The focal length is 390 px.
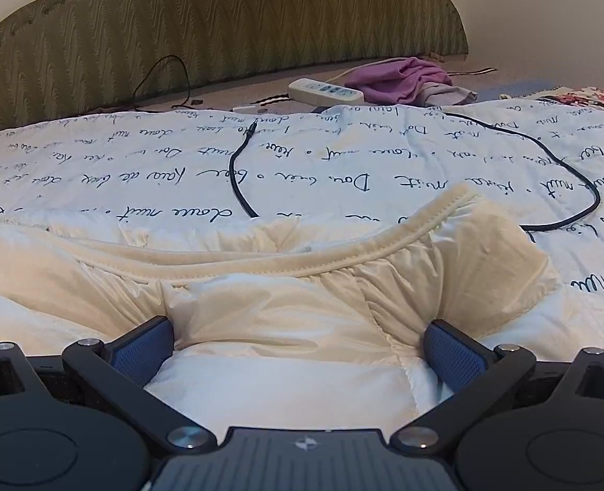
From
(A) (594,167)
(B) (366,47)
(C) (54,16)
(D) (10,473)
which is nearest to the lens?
(D) (10,473)

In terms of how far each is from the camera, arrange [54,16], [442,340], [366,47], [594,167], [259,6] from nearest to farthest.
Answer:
[442,340] < [594,167] < [54,16] < [259,6] < [366,47]

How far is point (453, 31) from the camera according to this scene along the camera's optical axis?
5.158ft

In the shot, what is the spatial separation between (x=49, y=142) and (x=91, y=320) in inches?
19.59

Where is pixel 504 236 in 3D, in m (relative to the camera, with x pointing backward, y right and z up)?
(-0.135, 0.077, 0.003)

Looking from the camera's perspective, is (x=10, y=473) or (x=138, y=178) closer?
(x=10, y=473)

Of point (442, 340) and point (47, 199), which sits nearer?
point (442, 340)

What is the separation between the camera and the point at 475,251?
0.449 ft

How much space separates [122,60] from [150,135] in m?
0.56

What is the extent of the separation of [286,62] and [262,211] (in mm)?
1019

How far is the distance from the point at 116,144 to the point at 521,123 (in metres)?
0.52

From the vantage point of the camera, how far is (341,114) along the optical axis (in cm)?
47.9

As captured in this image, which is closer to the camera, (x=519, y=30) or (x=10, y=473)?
(x=10, y=473)

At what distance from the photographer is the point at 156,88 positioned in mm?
929

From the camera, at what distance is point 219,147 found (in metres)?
0.40

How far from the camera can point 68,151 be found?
43.7 centimetres

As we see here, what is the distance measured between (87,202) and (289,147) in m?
0.21

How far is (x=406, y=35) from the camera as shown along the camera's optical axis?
139.7 centimetres

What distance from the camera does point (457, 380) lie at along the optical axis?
10.9 cm

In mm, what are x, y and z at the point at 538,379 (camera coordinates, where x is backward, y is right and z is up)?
(-77, 56, -32)

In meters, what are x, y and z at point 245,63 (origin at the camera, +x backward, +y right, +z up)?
(-1.061, -0.169, 0.533)

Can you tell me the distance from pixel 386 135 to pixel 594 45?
1.61 m

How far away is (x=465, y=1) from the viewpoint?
1.56m
